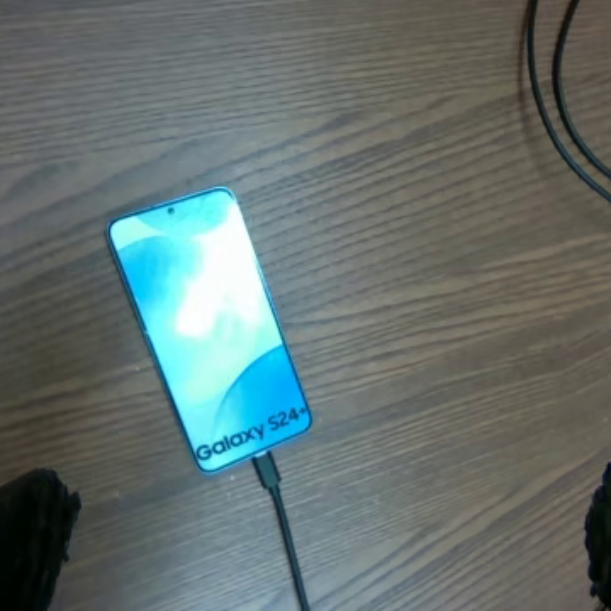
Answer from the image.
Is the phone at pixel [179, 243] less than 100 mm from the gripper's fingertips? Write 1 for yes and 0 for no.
0
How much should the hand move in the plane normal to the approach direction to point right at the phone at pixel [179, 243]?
left 91 mm and down 35 mm
